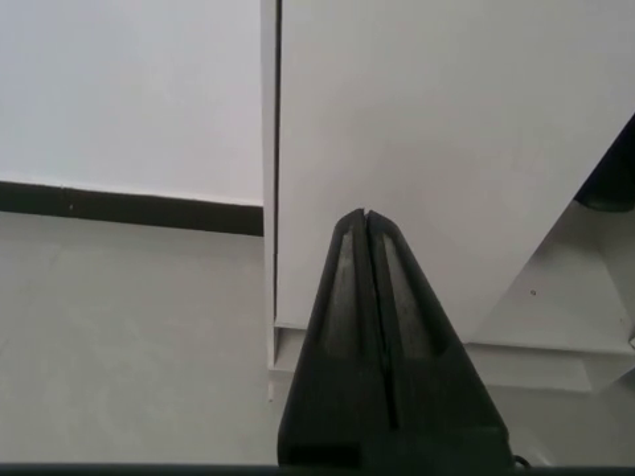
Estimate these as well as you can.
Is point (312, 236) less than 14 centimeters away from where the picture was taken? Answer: No.
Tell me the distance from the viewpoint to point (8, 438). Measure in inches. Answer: 18.4 inches.
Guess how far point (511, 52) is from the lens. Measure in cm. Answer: 21.8 centimeters.
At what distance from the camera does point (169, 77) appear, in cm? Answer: 49.8 centimeters.
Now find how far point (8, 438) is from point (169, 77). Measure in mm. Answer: 429 millimeters.
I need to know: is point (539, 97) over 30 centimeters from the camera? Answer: No.
